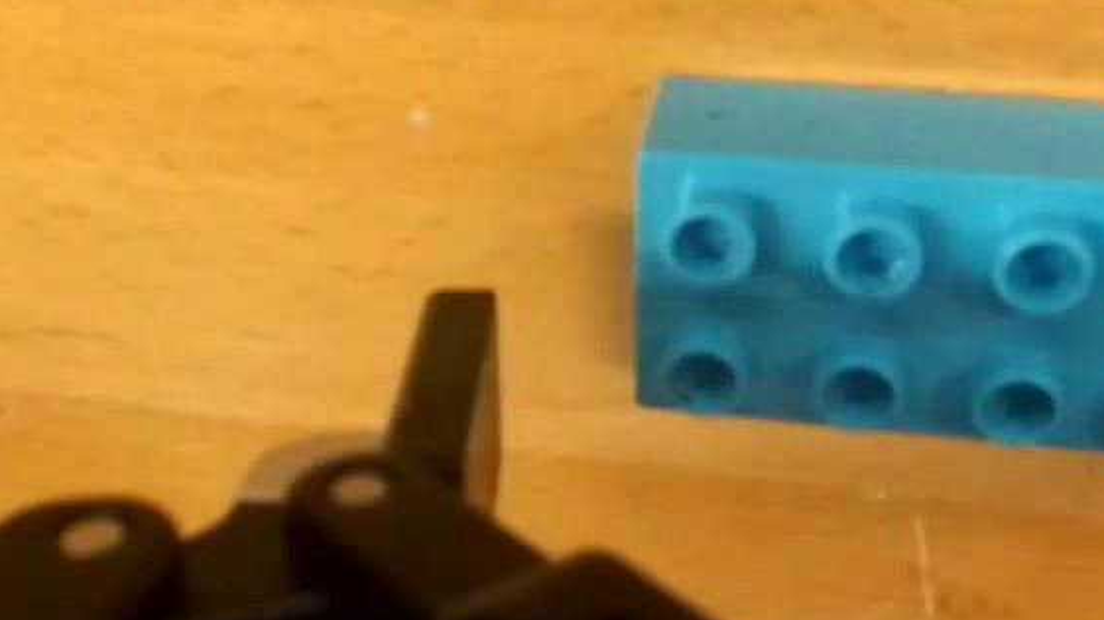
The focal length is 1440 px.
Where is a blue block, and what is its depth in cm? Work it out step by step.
Pixel: (945, 264)
Edges: (955, 434), (979, 94)
Size in the image = √((979 - 955)² + (434 - 94)²) = 341 px
Actual size ≈ 3.8 cm
Distance from the camera = focal length × actual size / size in the image = 1440 × 3.8 / 341 = 16.0 cm
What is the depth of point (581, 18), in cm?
16.8
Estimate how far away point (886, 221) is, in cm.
15.0
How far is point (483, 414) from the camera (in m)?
0.14
